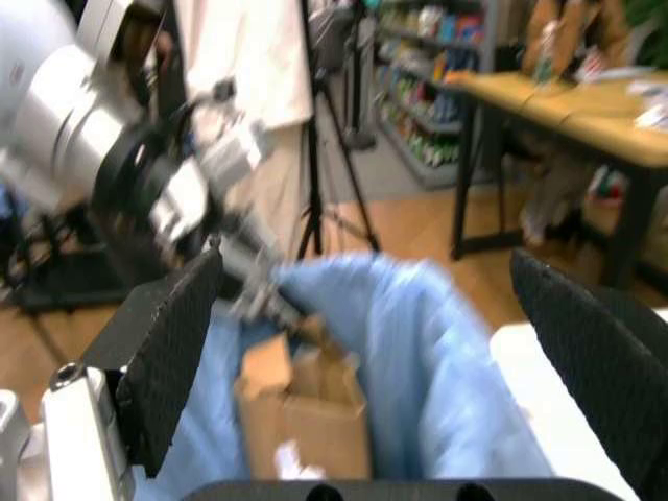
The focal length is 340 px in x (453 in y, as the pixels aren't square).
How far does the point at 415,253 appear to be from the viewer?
198.9cm

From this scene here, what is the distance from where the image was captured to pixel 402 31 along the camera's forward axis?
3.245 m

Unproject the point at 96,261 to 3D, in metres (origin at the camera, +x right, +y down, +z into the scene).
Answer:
(-1.346, 0.040, 1.924)

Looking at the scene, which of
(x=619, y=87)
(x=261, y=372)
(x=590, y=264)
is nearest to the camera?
(x=261, y=372)

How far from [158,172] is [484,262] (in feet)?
6.207

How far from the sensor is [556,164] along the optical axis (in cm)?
172.9

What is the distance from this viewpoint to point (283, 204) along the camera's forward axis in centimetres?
85.5

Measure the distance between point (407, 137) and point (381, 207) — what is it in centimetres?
92.4

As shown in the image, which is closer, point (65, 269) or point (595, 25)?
point (595, 25)

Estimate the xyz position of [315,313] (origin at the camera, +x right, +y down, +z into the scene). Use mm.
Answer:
(-13, 39, 287)

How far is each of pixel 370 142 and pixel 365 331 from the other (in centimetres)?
339.5

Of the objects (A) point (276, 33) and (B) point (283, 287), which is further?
(A) point (276, 33)

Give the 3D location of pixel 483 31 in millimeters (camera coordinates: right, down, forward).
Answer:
(1031, -1117, 2272)

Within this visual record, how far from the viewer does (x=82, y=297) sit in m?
1.691

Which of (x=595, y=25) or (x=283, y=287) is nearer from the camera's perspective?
(x=283, y=287)

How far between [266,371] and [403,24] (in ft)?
11.542

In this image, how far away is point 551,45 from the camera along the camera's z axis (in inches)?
52.47

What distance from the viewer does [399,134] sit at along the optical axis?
3279 mm

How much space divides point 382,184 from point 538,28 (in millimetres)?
1383

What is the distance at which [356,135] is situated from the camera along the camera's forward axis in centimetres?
353.1

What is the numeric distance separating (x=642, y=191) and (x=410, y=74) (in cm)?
254.1

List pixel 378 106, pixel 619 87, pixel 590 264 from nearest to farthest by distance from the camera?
1. pixel 619 87
2. pixel 590 264
3. pixel 378 106

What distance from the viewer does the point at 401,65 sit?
326.2 centimetres
